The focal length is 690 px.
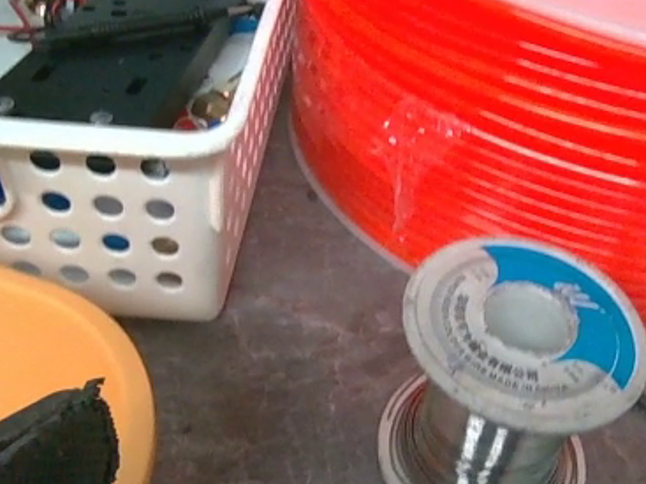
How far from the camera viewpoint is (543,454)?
0.559ft

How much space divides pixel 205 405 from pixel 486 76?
132 millimetres

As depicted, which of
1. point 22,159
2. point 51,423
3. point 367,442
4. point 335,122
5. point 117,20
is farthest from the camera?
point 117,20

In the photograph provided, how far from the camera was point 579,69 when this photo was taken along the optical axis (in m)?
0.18

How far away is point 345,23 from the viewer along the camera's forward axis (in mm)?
237

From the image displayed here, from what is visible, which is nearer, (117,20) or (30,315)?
(30,315)

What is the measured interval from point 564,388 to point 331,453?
0.260ft

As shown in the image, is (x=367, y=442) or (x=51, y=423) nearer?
(x=51, y=423)

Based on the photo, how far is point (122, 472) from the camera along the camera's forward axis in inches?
5.27

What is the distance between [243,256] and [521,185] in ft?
0.36

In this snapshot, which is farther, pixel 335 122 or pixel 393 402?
pixel 335 122

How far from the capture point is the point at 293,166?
31.1 cm

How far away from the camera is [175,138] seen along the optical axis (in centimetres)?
18.2

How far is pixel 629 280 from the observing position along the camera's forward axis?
221 millimetres

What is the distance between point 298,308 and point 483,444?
0.10 meters

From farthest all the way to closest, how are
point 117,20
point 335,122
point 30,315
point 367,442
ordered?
point 117,20
point 335,122
point 367,442
point 30,315

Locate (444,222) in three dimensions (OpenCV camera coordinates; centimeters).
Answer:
(4.3, -0.7, 24.0)

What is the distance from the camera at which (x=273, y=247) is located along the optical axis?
27.3 cm

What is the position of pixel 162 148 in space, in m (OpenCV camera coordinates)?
(-0.041, -0.024, 0.181)

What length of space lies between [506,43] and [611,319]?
0.08 meters

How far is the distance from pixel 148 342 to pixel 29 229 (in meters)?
0.05

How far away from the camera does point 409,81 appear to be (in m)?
0.22

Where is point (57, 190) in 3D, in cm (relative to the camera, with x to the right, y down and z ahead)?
(-7.3, -1.5, 20.0)
